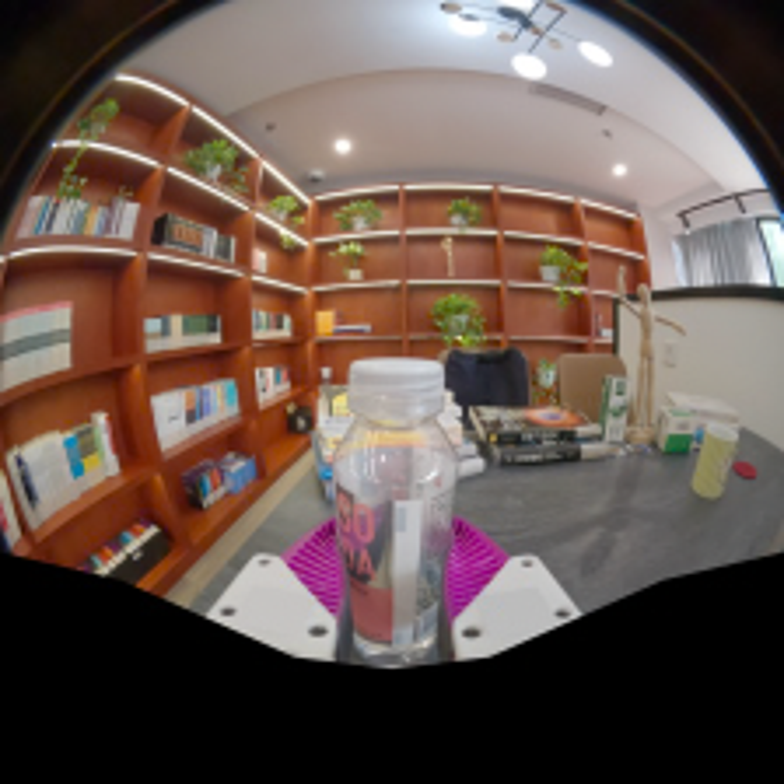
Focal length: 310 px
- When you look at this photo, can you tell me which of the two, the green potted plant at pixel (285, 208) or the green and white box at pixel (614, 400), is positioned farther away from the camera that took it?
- The green potted plant.
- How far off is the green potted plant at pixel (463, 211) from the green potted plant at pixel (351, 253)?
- Approx. 39.2 inches.
